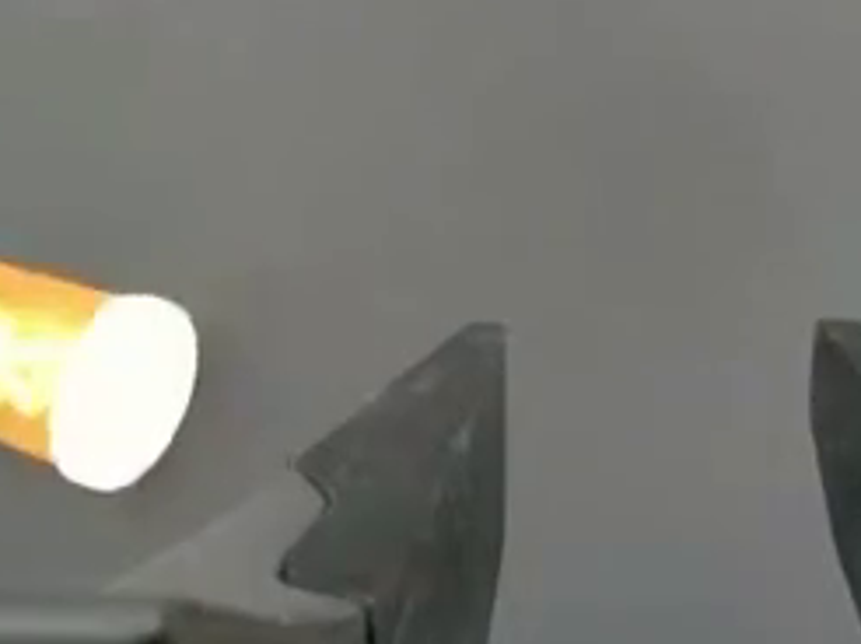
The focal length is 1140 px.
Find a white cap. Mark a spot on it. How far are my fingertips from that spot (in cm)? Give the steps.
Where the fingertips would meet: pixel (657, 364), depth ≈ 10.9 cm
White cap: pixel (134, 358), depth ≈ 27.0 cm
Forward = object depth - fingertip depth = 27.0 - 10.9 = 16.1 cm
Right of the fingertips ≈ -10.9 cm
Down from the fingertips ≈ 2.6 cm
Total distance = √(forward² + right² + down²) = √(16.1² + (-10.9)² + 2.6²) = 19.6 cm
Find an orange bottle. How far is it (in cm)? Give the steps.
Position in the image: (40, 358)
Opposite edges: (6, 441), (48, 275)
Span in the image = √((48 - 6)² + (441 - 275)²) = 171 px
Physical span ≈ 4.0 cm
Distance = focal length · physical span / span in the image = 1140 · 4.0 / 171 = 26.7 cm
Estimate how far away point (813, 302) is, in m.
0.287
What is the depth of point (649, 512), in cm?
27.3
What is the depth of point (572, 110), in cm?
31.2
